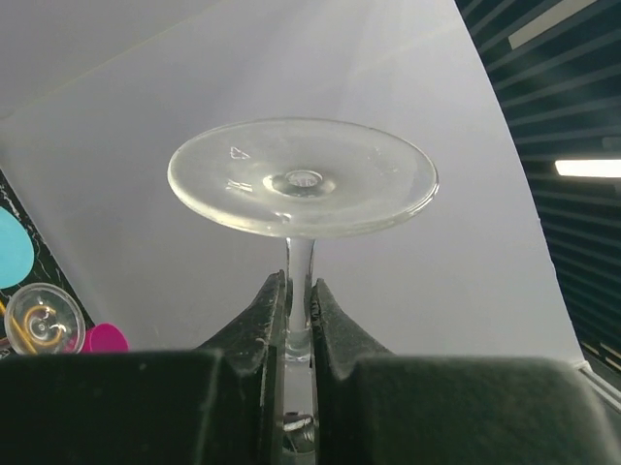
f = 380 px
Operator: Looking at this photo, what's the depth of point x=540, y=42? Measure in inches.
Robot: Close to 90.1 in.
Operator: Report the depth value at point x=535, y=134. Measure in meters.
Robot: Depth: 2.695 m.
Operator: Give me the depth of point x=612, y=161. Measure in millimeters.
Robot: It's roughly 2212 mm from the lens.
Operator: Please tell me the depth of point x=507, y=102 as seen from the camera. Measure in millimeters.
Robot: Roughly 2794 mm from the viewpoint.
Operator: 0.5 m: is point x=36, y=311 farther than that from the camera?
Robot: No.
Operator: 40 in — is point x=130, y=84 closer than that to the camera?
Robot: Yes.
